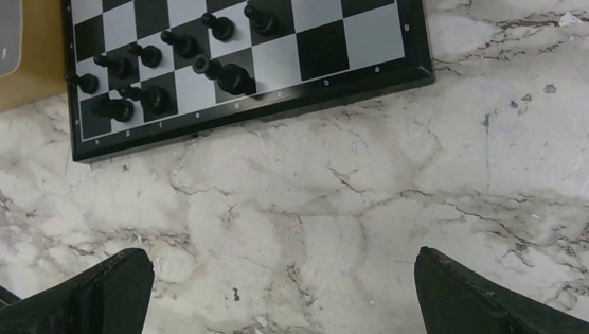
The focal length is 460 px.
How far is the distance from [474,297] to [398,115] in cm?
19.5

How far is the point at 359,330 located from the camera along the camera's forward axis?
279 millimetres

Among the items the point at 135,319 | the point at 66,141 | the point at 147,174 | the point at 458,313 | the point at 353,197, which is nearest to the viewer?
the point at 458,313

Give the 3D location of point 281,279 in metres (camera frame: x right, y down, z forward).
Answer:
(-0.009, 0.075, 0.303)

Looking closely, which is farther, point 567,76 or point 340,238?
point 340,238

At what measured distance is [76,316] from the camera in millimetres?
98

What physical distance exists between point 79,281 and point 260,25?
22.5 centimetres

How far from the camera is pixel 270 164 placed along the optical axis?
1.029 ft

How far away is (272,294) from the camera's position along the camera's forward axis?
305 mm

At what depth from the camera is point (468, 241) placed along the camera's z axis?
25.8 centimetres

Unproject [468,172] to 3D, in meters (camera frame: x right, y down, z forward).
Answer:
(0.099, 0.003, 0.262)

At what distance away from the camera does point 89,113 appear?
36.4 cm

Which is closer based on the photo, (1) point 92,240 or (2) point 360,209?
(2) point 360,209

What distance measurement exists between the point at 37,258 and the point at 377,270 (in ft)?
0.996

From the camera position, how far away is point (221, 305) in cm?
32.0

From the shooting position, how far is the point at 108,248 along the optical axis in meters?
0.367

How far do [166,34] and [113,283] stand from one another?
24.0 centimetres

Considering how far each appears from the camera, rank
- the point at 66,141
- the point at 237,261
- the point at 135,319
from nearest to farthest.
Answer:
the point at 135,319 < the point at 237,261 < the point at 66,141

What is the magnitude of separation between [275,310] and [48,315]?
0.745 ft

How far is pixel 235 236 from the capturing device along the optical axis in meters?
0.320

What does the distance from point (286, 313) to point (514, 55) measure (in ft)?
0.681

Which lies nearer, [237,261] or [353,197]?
[353,197]

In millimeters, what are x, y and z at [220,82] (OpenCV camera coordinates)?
(-48, -55, 306)
